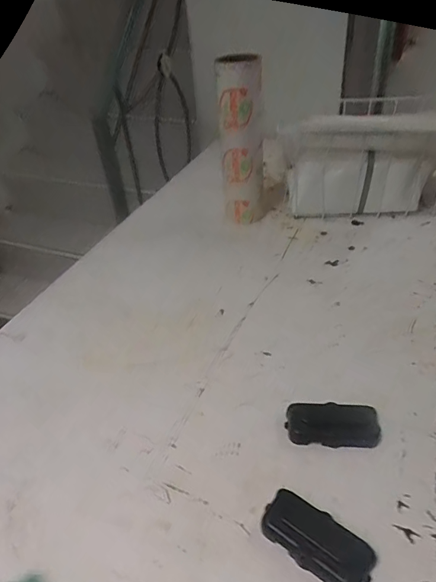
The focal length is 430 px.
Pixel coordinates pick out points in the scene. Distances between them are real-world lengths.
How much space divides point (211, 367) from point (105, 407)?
0.157 metres

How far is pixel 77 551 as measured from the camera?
43.7 centimetres

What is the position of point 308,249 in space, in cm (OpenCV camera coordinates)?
(17.5, -8.0, 83.6)

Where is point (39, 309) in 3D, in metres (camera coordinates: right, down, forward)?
(-0.312, 0.033, 0.756)

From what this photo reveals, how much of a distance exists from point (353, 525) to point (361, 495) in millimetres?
37

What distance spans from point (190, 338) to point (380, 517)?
357 mm

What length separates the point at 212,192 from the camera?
0.908 m

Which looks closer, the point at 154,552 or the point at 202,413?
the point at 154,552

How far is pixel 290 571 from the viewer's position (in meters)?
0.412

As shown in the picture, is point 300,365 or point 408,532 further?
point 300,365

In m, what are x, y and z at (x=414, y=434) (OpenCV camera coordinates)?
(0.234, 0.170, 0.514)

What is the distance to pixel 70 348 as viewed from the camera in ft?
2.284

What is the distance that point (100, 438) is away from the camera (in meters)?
0.550

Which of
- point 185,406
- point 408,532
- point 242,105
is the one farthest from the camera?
point 242,105

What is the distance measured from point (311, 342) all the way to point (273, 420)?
153mm

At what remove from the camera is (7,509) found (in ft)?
1.581

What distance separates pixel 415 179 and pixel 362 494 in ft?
1.955

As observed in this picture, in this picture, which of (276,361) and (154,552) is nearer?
(154,552)

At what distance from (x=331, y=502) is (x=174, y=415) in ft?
0.708

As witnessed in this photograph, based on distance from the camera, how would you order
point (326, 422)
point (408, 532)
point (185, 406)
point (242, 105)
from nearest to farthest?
1. point (408, 532)
2. point (326, 422)
3. point (185, 406)
4. point (242, 105)

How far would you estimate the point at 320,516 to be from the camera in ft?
1.432

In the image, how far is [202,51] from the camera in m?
1.254

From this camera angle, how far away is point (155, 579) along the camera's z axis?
0.415m
